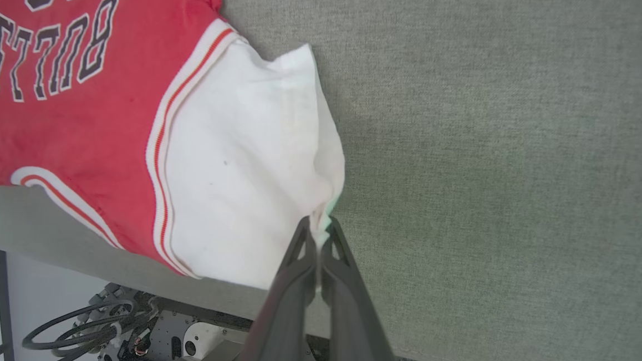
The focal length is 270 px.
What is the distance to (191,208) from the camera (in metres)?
0.16

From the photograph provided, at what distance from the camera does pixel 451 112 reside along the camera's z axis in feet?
0.45

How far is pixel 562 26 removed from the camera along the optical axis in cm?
12.2

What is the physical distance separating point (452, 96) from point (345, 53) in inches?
2.30

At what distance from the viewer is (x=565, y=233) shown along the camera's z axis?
0.433ft

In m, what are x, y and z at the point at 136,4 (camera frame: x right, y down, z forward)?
(-0.114, -0.109, 0.160)

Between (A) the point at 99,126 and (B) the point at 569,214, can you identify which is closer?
(B) the point at 569,214

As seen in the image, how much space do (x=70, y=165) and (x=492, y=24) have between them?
0.903 feet

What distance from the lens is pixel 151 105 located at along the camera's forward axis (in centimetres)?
16.2

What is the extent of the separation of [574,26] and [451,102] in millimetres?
63

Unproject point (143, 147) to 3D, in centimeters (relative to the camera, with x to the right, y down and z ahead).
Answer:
(-11.0, -2.1, 16.7)

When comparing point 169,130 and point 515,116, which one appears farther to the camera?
point 169,130

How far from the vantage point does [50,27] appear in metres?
0.19

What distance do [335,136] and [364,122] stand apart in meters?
0.02

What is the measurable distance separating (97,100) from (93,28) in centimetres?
4.9

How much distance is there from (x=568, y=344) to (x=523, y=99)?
13.7cm

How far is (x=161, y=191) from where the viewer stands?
0.550 ft

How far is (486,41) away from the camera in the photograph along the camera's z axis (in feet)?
0.43

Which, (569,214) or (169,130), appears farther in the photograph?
(169,130)

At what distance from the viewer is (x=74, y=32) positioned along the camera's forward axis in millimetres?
179

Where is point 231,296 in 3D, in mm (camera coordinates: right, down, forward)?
(-67, 87, 204)
